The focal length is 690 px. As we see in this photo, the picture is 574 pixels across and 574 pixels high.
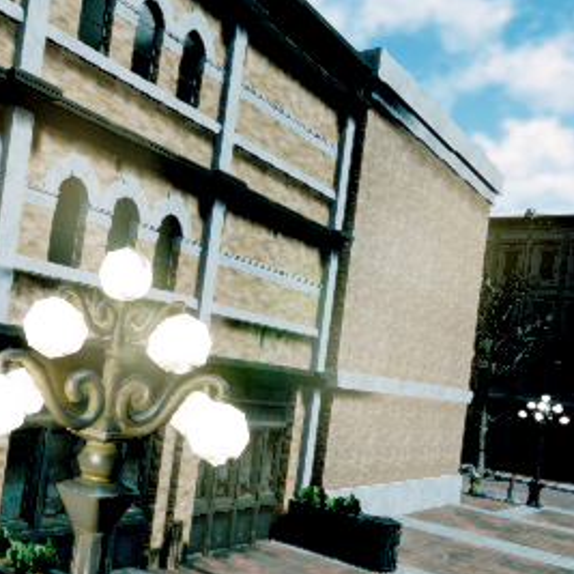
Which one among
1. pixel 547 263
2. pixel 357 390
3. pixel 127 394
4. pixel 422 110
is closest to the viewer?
pixel 127 394

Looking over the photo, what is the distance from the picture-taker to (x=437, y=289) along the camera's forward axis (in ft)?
66.1

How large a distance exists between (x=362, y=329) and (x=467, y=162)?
7214 millimetres

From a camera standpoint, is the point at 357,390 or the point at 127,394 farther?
the point at 357,390

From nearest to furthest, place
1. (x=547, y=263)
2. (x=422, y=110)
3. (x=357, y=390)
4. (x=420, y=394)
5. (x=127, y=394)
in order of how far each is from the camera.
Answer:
(x=127, y=394), (x=357, y=390), (x=422, y=110), (x=420, y=394), (x=547, y=263)

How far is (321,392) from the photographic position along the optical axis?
602 inches

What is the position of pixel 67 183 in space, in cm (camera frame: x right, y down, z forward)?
(-288, -134, 876)

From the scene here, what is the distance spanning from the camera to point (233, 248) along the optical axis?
11.7 m

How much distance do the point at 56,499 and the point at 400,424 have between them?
1135cm

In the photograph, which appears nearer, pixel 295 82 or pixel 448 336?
pixel 295 82

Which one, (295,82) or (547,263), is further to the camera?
(547,263)

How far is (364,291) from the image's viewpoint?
16.2 metres

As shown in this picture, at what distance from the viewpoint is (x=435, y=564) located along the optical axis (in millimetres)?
13654

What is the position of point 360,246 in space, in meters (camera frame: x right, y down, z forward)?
(1.51, -0.85, 15.90)

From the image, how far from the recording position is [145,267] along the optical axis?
10.0 ft

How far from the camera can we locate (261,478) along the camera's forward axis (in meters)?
13.0

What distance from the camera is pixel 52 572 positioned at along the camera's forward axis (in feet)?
21.9

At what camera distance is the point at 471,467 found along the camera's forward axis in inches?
1307

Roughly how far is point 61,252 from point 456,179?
14.6m

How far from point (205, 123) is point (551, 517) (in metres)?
17.6

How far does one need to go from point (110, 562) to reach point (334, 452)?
6784 mm

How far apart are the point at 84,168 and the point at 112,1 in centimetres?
233

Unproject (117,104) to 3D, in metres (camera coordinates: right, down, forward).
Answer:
(-2.33, -2.46, 9.28)
